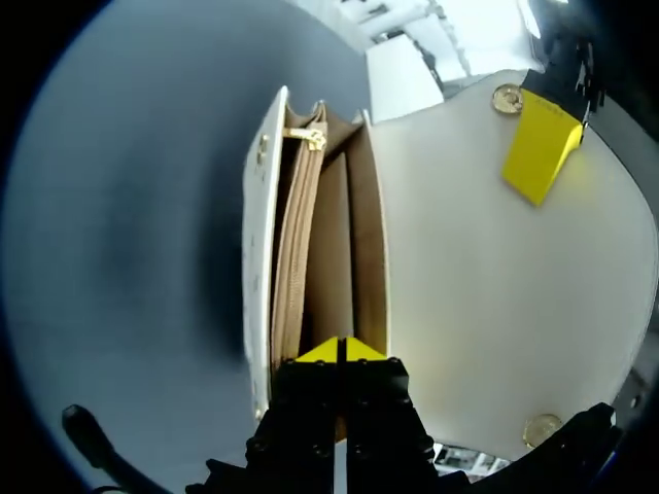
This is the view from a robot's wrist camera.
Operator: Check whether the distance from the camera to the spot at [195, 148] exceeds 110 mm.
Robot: yes
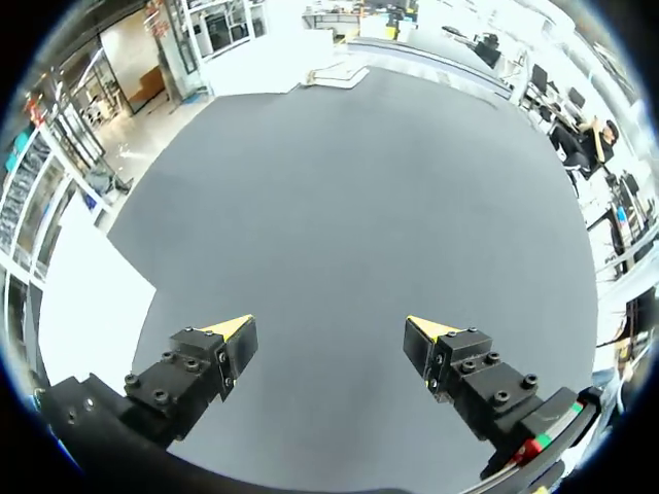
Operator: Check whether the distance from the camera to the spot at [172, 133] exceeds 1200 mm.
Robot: yes
